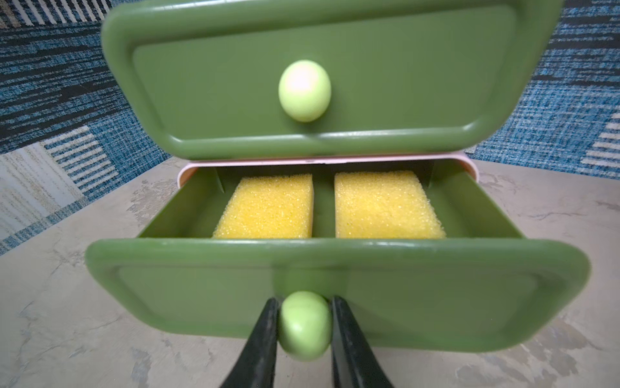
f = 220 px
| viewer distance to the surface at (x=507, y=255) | 3.0 inches |
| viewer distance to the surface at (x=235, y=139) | 5.1 inches |
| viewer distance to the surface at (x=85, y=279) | 10.6 inches |
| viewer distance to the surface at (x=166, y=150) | 5.3 inches |
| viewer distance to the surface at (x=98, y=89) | 16.5 inches |
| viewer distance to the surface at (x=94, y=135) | 16.9 inches |
